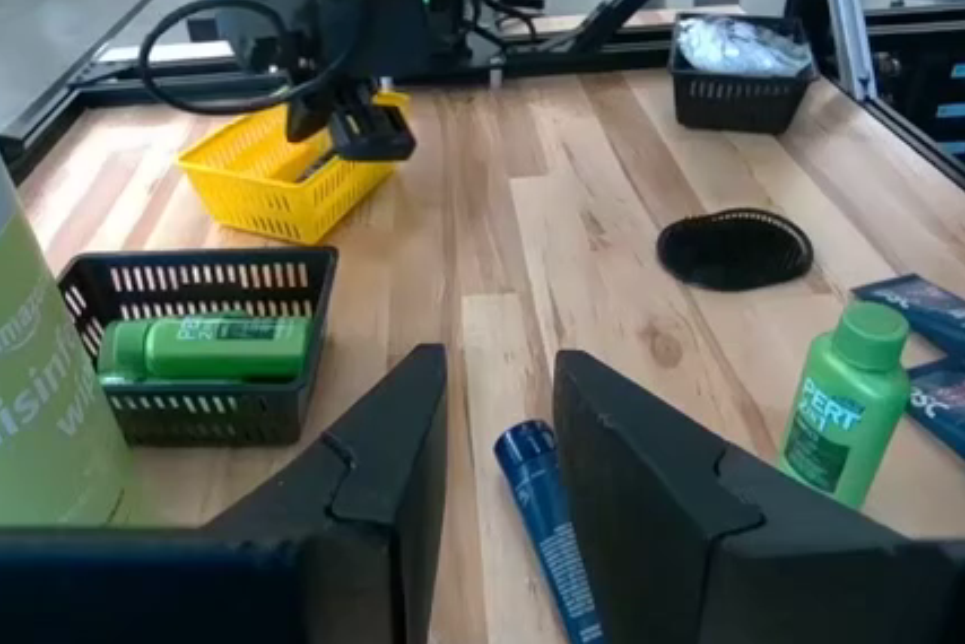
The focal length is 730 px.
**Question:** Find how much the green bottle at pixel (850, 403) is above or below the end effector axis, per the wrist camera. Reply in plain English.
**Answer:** Nudge it 85 millimeters down.

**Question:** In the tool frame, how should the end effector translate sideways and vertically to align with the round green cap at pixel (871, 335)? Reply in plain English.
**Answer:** The sideways and vertical offset from the gripper's axis to the round green cap at pixel (871, 335) is 144 millimeters right and 57 millimeters down.

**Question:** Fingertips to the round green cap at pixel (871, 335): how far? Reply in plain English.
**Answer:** About 208 millimeters from the round green cap at pixel (871, 335).

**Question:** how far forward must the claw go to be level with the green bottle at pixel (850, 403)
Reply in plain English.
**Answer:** Close to 141 millimeters.

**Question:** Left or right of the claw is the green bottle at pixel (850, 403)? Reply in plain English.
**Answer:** right

